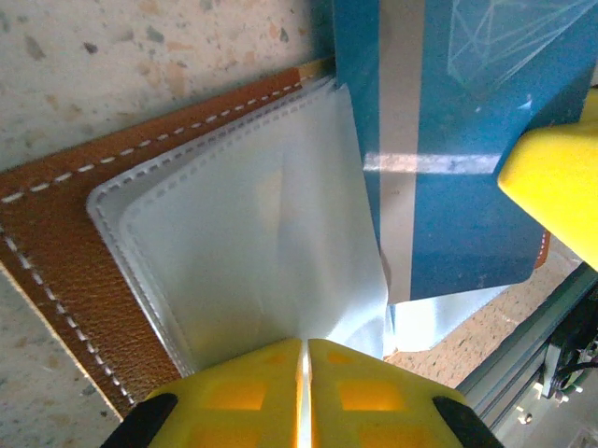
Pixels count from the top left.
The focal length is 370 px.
Find the distance between the blue card at (458, 140) and the surface at (166, 185). In millimeters, please. Answer: Roughly 63 mm
Based on this photo, what's the distance between the surface at (129, 395) and the surface at (356, 194) (millimeters)? Answer: Roughly 65 mm
Estimate the camera's range to the surface at (44, 389). In millimeters, please. Answer: Roughly 64 mm
The blue card at (458, 140) is how far from the camera (millimeters)? Answer: Roughly 82 mm
Checking: how far is the surface at (129, 395) from my camera right now (millimeters)? Answer: Roughly 72 mm
